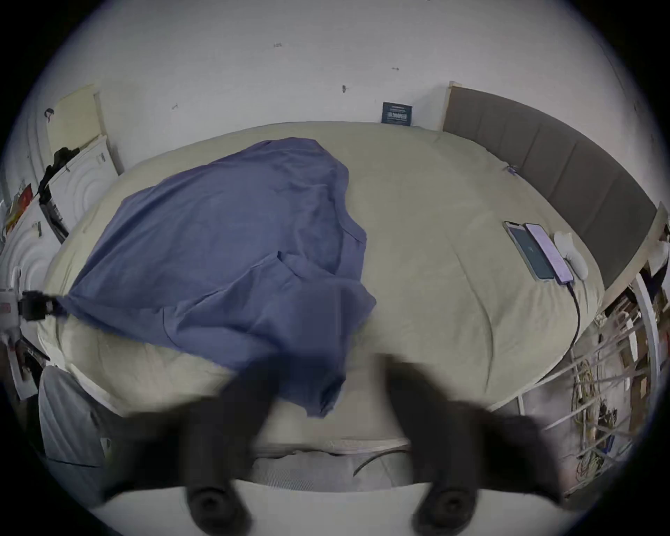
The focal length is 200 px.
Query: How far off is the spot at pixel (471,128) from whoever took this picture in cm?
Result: 62.1
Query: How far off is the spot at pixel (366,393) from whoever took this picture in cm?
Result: 14.7
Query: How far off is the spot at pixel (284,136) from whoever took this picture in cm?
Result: 59.0
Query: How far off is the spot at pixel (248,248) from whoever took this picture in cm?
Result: 25.3
